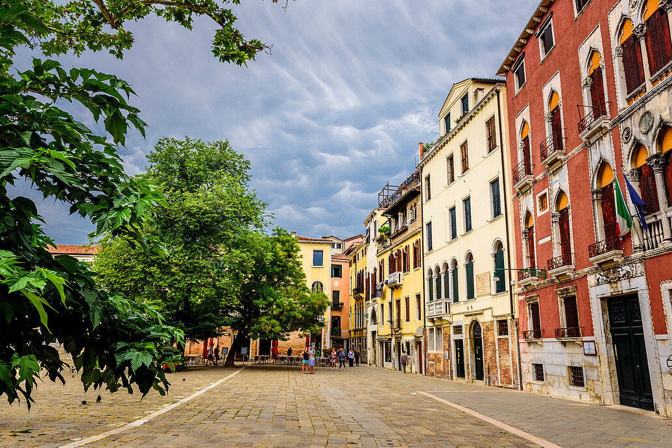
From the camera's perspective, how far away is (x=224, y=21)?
7008mm

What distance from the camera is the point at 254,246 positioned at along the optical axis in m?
29.7

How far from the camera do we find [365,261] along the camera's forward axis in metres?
50.6

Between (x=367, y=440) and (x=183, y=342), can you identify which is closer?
(x=183, y=342)

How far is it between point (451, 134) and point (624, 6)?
15.3 meters

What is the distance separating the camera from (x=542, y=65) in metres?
18.7

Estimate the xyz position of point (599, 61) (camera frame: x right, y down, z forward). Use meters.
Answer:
(8.30, -5.10, 14.86)

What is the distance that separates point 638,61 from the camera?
42.1ft

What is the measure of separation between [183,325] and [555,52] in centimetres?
2310

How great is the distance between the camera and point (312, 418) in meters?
10.2

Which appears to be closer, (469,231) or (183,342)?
(183,342)

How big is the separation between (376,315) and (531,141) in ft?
95.1

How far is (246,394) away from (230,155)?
1993 cm

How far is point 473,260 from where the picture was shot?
25.0 metres

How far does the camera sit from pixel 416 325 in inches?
1346

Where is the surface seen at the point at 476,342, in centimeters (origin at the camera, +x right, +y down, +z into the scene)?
(734, 621, 2463)

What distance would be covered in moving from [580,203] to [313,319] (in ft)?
76.9

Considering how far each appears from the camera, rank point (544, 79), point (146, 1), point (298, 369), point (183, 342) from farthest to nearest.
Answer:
point (298, 369), point (544, 79), point (146, 1), point (183, 342)

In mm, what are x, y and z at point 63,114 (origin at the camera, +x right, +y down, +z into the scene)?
(-2139, -859, 3760)

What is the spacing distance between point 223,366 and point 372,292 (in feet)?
56.7

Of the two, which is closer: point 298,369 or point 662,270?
point 662,270

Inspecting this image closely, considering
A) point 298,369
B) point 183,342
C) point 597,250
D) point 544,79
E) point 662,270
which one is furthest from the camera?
point 298,369

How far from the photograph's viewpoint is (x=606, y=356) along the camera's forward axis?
13891 millimetres
